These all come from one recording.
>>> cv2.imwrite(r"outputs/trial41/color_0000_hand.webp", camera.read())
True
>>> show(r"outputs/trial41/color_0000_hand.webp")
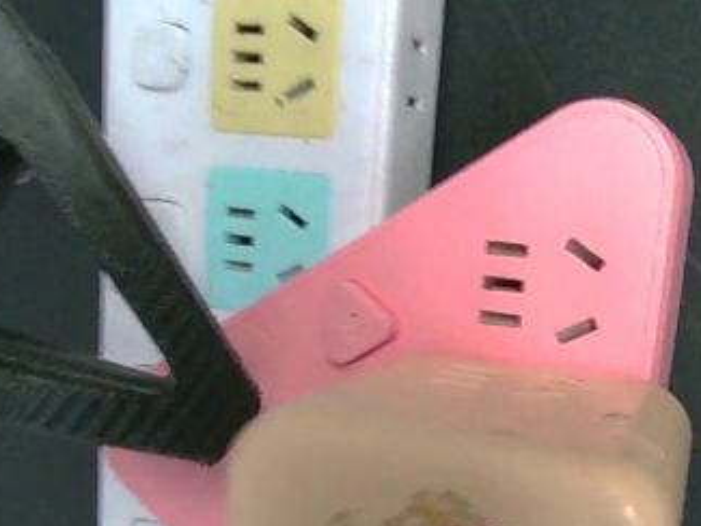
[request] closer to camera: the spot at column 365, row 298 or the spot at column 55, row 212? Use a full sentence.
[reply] Between the spot at column 365, row 298 and the spot at column 55, row 212, the lens is nearest to the spot at column 365, row 298.
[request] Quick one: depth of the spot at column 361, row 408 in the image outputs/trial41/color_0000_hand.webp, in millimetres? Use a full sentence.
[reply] The camera sees the spot at column 361, row 408 in the image outputs/trial41/color_0000_hand.webp at a depth of 108 mm.
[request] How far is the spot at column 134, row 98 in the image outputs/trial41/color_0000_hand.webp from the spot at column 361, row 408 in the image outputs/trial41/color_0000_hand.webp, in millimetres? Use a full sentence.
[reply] From the spot at column 134, row 98 in the image outputs/trial41/color_0000_hand.webp to the spot at column 361, row 408 in the image outputs/trial41/color_0000_hand.webp it is 129 mm.
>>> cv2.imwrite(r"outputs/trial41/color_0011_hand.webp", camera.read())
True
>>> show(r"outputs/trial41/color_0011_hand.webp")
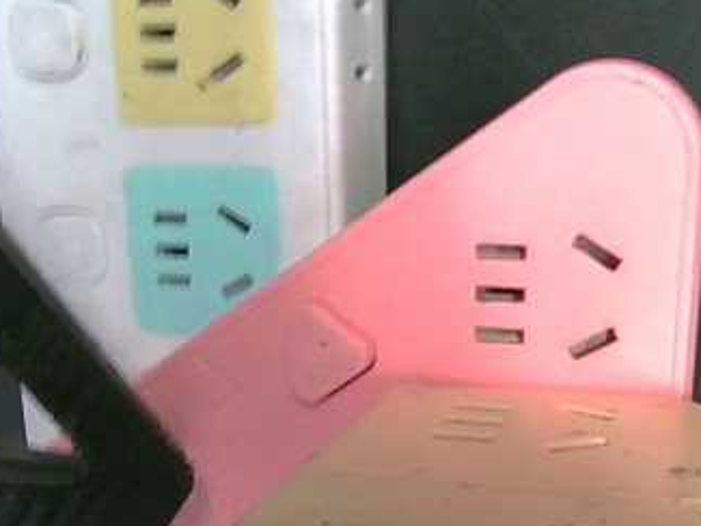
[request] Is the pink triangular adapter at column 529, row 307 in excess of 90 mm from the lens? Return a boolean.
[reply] True
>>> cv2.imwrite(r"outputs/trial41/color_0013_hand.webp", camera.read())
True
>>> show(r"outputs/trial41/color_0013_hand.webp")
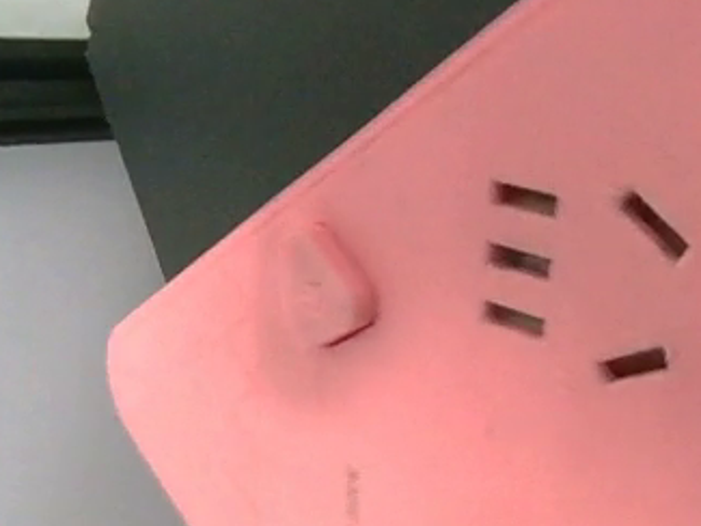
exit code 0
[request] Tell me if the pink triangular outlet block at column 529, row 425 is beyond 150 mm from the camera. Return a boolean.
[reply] False
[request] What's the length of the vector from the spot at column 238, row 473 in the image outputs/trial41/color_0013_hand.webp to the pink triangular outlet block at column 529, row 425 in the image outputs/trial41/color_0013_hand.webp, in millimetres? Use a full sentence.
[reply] The estimated distance from the pink triangular outlet block at column 529, row 425 in the image outputs/trial41/color_0013_hand.webp to the spot at column 238, row 473 in the image outputs/trial41/color_0013_hand.webp is 61 mm.
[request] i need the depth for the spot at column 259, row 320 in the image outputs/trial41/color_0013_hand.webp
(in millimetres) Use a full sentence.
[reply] Along the camera's viewing axis, the spot at column 259, row 320 in the image outputs/trial41/color_0013_hand.webp is 119 mm out.
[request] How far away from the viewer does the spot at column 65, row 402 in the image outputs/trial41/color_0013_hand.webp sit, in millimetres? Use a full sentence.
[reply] The spot at column 65, row 402 in the image outputs/trial41/color_0013_hand.webp appears at a camera distance of 326 mm.
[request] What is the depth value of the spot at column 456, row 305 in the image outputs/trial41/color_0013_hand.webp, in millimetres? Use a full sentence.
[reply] As far as I can tell, the spot at column 456, row 305 in the image outputs/trial41/color_0013_hand.webp is 91 mm from the camera.
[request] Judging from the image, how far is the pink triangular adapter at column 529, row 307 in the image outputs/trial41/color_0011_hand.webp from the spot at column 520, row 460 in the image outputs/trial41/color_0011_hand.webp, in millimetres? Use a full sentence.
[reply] The segment joining the pink triangular adapter at column 529, row 307 in the image outputs/trial41/color_0011_hand.webp and the spot at column 520, row 460 in the image outputs/trial41/color_0011_hand.webp has a length of 34 mm.
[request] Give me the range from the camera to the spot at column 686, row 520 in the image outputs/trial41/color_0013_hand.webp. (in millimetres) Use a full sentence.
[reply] From the lens, the spot at column 686, row 520 in the image outputs/trial41/color_0013_hand.webp is about 75 mm away.
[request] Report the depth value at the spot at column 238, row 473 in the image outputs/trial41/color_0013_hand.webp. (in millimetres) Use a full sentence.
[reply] The spot at column 238, row 473 in the image outputs/trial41/color_0013_hand.webp appears at a camera distance of 133 mm.
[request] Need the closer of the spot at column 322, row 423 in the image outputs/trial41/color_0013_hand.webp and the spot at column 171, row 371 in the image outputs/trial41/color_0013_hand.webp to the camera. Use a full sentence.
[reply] In the depth comparison of the spot at column 322, row 423 in the image outputs/trial41/color_0013_hand.webp and the spot at column 171, row 371 in the image outputs/trial41/color_0013_hand.webp, the closer one is the spot at column 322, row 423 in the image outputs/trial41/color_0013_hand.webp.
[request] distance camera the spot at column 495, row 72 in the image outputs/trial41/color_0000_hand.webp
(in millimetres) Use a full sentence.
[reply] From where the picture was taken, the spot at column 495, row 72 in the image outputs/trial41/color_0000_hand.webp is about 209 mm away.
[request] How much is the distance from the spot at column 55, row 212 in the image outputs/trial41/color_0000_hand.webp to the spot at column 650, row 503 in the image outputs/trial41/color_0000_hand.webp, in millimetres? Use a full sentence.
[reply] The segment joining the spot at column 55, row 212 in the image outputs/trial41/color_0000_hand.webp and the spot at column 650, row 503 in the image outputs/trial41/color_0000_hand.webp has a length of 227 mm.
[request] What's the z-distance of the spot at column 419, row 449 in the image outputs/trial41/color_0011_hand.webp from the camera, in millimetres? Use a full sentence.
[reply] The z-distance from the camera to the spot at column 419, row 449 in the image outputs/trial41/color_0011_hand.webp is 96 mm.
